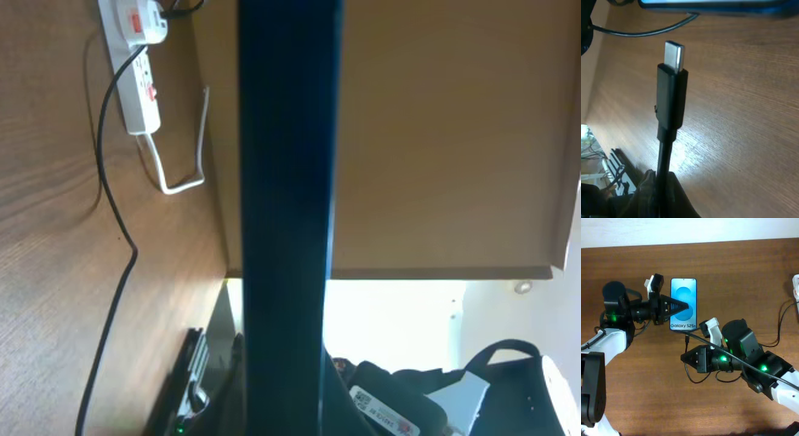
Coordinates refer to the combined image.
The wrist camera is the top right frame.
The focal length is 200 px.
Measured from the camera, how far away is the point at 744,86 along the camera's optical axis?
0.920 ft

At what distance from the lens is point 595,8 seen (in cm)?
68.8

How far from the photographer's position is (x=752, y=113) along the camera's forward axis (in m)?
0.268

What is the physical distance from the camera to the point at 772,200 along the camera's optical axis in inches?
9.47

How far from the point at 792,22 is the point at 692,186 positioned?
0.269m

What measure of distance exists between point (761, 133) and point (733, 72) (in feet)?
0.311

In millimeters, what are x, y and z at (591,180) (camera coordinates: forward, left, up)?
(2253, 1197, -870)

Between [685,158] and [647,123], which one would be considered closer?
[685,158]

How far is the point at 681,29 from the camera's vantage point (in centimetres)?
39.0

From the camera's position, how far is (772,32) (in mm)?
262

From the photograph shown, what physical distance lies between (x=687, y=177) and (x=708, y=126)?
9.5cm

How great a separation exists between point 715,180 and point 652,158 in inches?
6.47

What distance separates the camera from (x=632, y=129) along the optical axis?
1.594 feet

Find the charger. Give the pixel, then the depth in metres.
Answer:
[670, 94], 0.071 metres

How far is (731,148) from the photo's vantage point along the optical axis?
284 mm

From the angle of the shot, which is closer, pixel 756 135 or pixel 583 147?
pixel 756 135

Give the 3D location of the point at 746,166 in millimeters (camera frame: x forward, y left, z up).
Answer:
(267, -71, -74)
